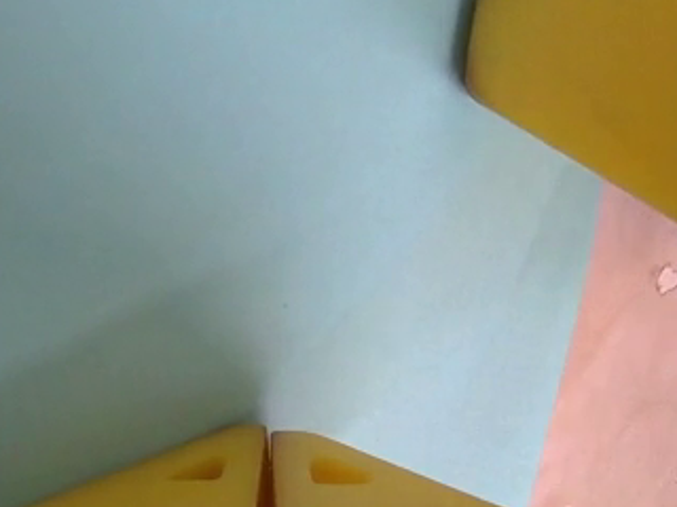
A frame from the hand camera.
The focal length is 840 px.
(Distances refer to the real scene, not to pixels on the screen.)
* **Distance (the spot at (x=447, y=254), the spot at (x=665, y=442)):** 9.2 cm
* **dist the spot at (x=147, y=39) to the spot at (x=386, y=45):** 2.9 cm
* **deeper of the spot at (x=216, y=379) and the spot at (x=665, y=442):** the spot at (x=665, y=442)
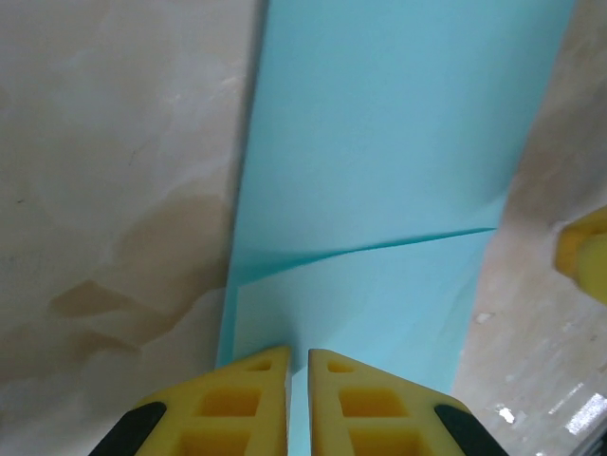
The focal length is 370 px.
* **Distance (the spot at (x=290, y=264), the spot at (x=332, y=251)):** 1.3 cm
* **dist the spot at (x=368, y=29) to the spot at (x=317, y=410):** 8.2 cm
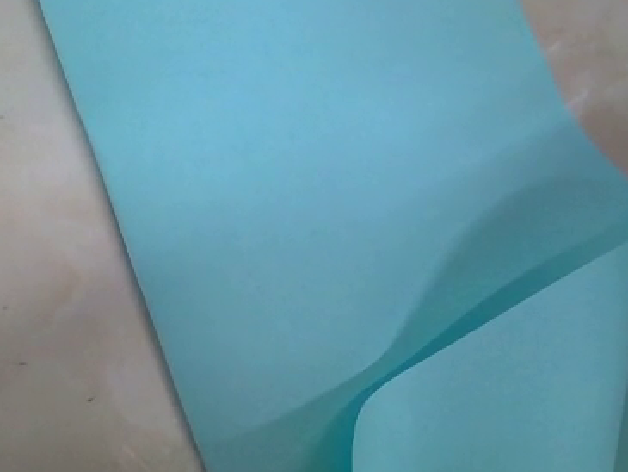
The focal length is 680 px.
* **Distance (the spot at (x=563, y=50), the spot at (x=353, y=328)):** 8.7 cm
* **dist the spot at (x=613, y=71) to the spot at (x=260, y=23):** 8.7 cm
